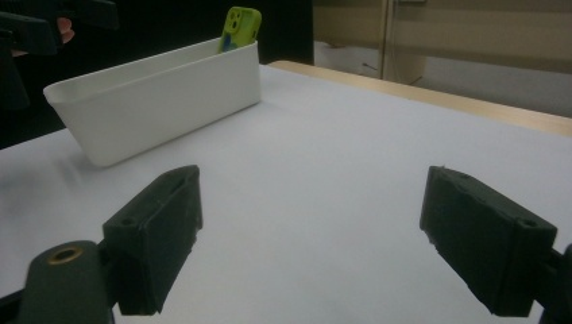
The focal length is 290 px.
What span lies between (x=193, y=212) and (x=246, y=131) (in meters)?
0.33

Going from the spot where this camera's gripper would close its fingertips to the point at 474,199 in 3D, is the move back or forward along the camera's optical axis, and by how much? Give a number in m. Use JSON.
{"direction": "back", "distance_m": 0.036}

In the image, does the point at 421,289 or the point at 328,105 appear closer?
the point at 421,289

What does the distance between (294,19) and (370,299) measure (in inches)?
56.68

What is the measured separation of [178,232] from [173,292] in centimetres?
17.3

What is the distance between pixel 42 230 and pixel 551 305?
376mm

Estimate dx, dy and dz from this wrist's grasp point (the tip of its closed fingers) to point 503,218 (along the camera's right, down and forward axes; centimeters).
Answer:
(4.2, 0.6, -4.5)

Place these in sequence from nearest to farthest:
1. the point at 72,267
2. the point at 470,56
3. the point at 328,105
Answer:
the point at 72,267
the point at 328,105
the point at 470,56

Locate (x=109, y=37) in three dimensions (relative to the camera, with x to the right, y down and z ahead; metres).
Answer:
(-0.523, -0.372, 0.867)

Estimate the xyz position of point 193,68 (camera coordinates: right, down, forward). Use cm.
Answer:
(-12.0, -12.3, 38.3)

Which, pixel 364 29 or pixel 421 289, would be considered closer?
pixel 421 289

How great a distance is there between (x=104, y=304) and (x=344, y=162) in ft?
0.98

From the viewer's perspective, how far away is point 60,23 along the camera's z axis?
292mm

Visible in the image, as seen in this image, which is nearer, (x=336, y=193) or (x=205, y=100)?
(x=336, y=193)

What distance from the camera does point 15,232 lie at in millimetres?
291

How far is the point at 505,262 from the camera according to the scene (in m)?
0.07

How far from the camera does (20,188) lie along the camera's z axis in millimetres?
354

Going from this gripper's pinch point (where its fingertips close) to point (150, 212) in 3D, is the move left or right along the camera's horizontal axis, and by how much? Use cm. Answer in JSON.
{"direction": "left", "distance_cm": 3.9}

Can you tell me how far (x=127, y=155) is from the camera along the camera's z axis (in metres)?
0.38

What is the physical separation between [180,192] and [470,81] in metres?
2.48

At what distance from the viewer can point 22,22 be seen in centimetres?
20.4

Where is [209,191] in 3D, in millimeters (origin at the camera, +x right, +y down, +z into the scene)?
(-81, 31, 314)

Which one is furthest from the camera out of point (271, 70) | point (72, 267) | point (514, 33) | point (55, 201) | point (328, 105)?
point (514, 33)

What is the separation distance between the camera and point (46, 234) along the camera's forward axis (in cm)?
28.4

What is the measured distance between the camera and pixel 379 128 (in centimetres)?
38.1

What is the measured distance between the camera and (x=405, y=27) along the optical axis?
1618mm

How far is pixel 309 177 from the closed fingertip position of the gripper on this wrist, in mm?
203
